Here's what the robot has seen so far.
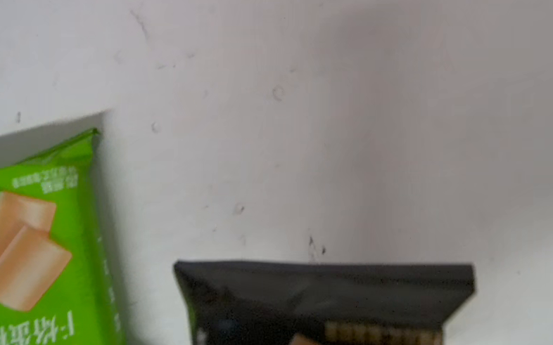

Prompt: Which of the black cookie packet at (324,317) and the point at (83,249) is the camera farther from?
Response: the point at (83,249)

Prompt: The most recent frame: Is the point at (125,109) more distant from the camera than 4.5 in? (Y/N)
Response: Y

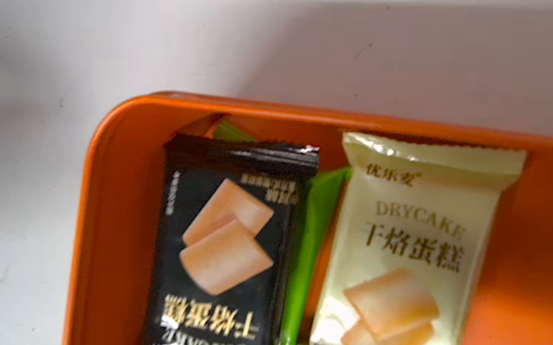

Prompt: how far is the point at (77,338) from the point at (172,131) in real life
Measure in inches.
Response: 2.4 in

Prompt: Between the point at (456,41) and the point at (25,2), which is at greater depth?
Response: the point at (25,2)

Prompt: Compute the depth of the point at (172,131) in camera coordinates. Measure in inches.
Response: 6.0 in

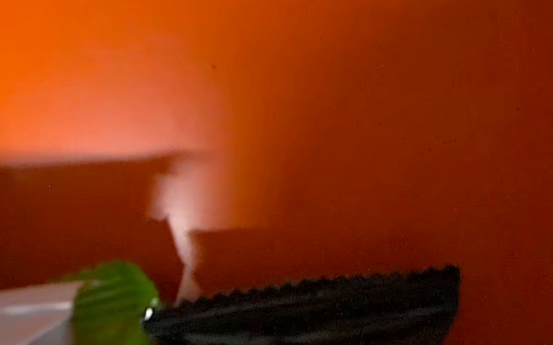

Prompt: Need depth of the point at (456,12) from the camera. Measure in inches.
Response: 2.9 in

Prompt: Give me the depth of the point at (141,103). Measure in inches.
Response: 3.3 in

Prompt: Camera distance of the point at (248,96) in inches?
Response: 3.2 in

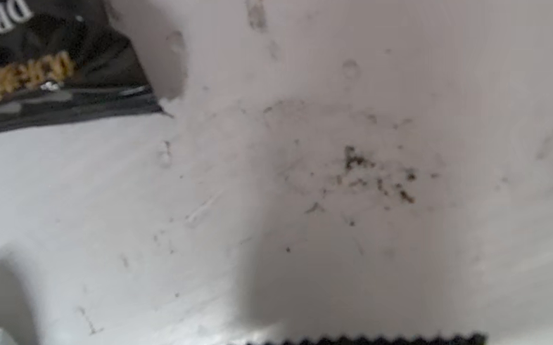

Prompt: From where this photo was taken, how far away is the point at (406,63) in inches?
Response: 3.5 in

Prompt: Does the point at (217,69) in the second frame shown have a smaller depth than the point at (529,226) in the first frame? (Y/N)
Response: N

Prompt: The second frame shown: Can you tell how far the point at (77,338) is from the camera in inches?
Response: 5.6 in

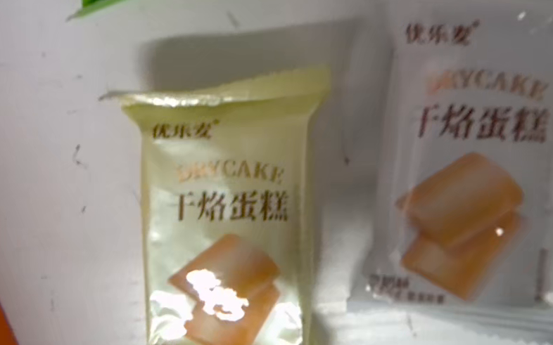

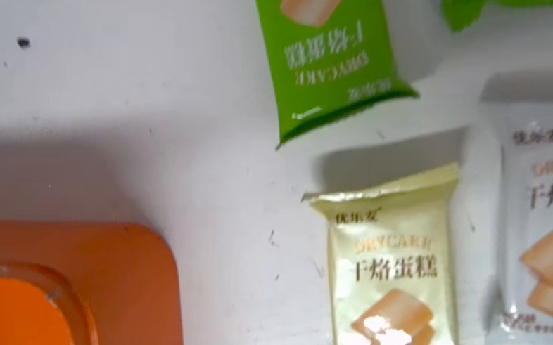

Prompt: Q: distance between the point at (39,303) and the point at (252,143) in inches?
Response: 5.0 in

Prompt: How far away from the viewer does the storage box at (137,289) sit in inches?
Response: 7.1 in

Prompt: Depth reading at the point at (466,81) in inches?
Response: 6.4 in

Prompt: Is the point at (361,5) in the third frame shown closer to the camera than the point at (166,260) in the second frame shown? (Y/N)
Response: Y

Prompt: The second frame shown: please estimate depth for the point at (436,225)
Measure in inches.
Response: 5.2 in

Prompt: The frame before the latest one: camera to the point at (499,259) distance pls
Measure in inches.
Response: 4.4 in

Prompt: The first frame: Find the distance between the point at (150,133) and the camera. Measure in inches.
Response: 5.9 in

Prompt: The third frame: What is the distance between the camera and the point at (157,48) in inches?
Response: 3.2 in

